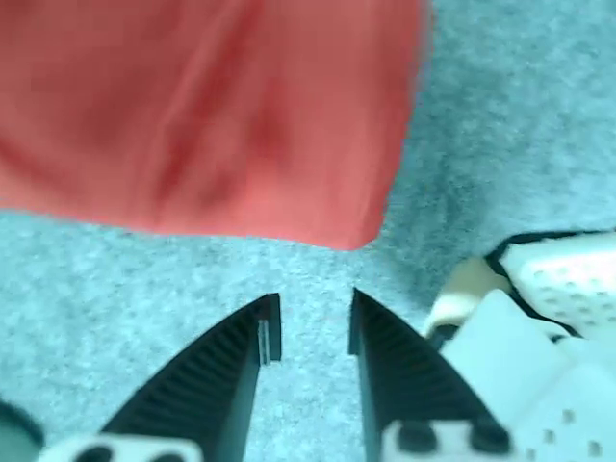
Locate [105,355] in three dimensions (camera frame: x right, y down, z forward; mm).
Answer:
(-89, 54, 193)

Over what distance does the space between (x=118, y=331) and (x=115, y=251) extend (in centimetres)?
3.9

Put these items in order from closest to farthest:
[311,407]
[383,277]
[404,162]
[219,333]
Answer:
[219,333], [404,162], [383,277], [311,407]

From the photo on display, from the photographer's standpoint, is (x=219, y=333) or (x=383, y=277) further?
(x=383, y=277)

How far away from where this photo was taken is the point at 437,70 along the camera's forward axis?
15.4cm

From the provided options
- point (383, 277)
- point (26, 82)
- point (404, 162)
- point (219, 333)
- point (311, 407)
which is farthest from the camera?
point (311, 407)

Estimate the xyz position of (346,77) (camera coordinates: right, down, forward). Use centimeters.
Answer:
(1.4, -5.3, 14.8)

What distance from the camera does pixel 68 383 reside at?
0.649 feet

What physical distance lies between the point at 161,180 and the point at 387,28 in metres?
0.092

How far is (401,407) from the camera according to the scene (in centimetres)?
8.5

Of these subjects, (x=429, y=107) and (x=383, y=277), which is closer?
(x=429, y=107)

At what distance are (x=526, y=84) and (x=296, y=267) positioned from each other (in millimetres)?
111

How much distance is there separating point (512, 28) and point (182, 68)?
0.113 metres

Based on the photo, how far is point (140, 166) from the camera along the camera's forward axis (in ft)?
0.496

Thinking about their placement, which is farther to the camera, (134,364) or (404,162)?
(134,364)

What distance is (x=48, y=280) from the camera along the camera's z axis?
6.87 inches

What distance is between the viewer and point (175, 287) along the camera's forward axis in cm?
18.2

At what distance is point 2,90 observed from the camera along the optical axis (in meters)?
0.139

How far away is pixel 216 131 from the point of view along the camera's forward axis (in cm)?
15.2

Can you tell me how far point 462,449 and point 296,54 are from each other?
0.123 metres

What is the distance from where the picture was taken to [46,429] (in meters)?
0.208

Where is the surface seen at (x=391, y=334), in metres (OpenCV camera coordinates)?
(0.022, 0.026, 0.110)

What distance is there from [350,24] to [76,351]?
0.173 metres
